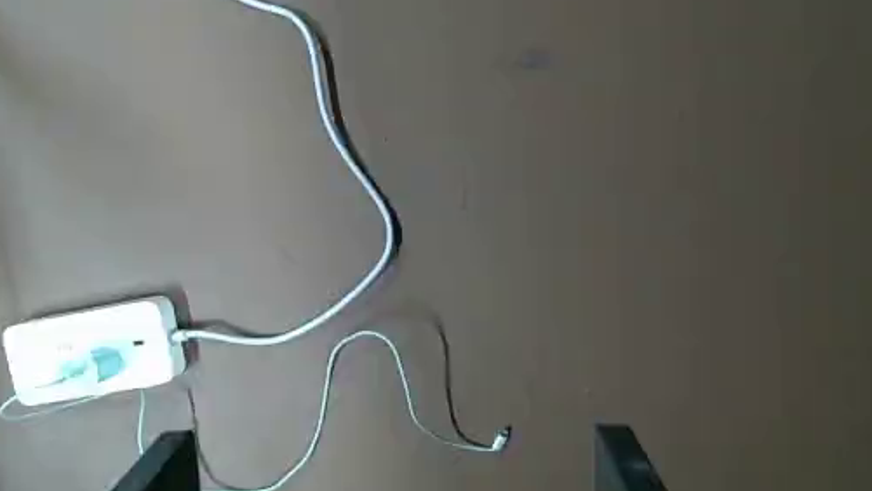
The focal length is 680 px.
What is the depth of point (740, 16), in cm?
62.2
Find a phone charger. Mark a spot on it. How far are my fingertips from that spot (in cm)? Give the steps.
Where the fingertips would meet: pixel (403, 432), depth ≈ 15.6 cm
Phone charger: pixel (100, 350), depth ≈ 68.9 cm
Forward = object depth - fingertip depth = 68.9 - 15.6 = 53.3 cm
Right of the fingertips ≈ -34.2 cm
Down from the fingertips ≈ 10.5 cm
Straight-line distance = √(forward² + right² + down²) = √(53.3² + (-34.2)² + 10.5²) = 64.2 cm
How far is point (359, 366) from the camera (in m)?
0.691
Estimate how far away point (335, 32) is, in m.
0.667
